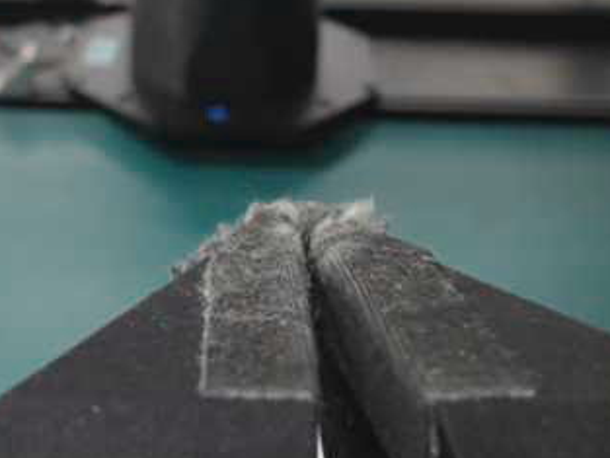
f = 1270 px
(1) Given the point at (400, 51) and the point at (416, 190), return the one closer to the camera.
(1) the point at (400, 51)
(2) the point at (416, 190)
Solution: (2) the point at (416, 190)
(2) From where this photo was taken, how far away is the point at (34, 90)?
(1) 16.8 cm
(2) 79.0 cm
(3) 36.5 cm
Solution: (2) 79.0 cm
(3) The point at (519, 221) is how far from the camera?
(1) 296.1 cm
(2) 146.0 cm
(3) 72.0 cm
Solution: (3) 72.0 cm
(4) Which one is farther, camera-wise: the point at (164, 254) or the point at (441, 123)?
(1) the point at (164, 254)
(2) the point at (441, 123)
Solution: (2) the point at (441, 123)
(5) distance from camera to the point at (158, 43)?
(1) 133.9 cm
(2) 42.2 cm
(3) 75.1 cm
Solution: (3) 75.1 cm
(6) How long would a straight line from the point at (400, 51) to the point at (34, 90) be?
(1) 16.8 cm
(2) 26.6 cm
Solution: (2) 26.6 cm
